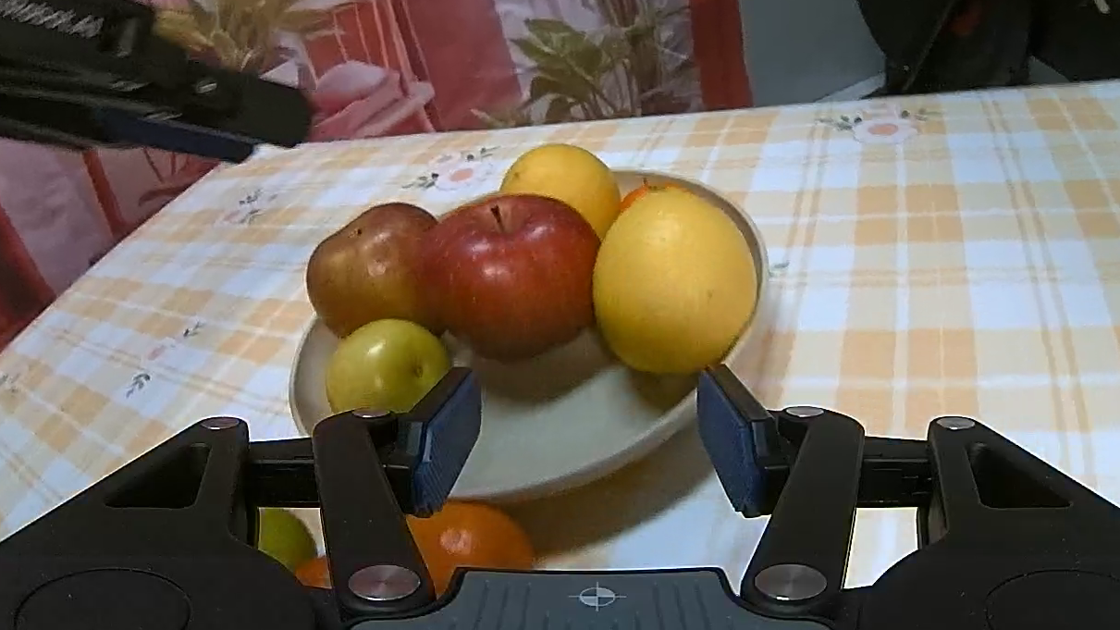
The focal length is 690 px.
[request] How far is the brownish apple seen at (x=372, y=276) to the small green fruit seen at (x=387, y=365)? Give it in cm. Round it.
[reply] Estimated: 5cm.
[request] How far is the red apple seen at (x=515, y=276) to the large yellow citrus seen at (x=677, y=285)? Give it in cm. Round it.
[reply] Estimated: 6cm.
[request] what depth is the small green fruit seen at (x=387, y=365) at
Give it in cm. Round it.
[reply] Close to 23cm.
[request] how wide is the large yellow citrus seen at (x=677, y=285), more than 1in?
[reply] yes
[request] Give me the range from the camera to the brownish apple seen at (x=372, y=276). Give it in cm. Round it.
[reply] It's 27cm away.
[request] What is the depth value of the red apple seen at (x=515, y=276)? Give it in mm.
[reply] I'd say 237mm.
